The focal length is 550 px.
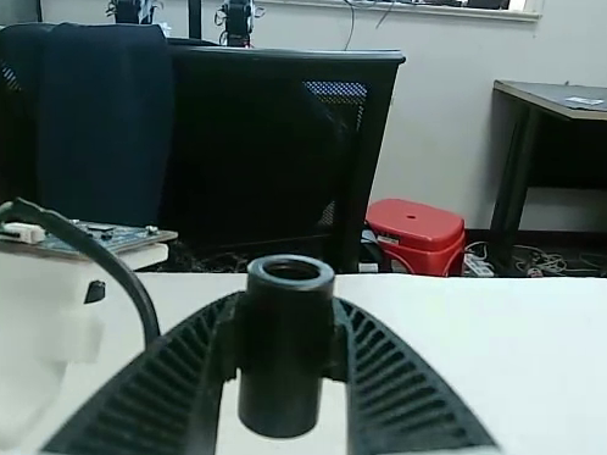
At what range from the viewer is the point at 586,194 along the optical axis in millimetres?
2496

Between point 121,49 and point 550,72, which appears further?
point 550,72

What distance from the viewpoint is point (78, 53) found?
1.930 ft

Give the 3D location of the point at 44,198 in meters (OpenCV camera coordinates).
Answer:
(-0.304, -0.034, 0.647)

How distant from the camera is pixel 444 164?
263.0cm

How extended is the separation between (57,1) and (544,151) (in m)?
2.304

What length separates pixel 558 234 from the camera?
8.424 feet

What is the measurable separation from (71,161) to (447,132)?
86.26 inches

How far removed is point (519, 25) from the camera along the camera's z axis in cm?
246.0

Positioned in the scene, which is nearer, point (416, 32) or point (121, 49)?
point (121, 49)

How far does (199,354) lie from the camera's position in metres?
0.108

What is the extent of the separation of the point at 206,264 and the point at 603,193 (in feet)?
7.418

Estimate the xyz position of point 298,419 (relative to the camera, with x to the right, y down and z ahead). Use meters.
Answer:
(-0.001, 0.046, 0.134)

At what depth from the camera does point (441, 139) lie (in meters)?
2.589

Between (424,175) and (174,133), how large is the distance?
212.2 centimetres

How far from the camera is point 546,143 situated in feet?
7.735

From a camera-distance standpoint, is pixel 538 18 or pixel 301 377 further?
pixel 538 18

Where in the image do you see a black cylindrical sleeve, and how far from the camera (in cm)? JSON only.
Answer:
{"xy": [288, 348], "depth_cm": 12.9}
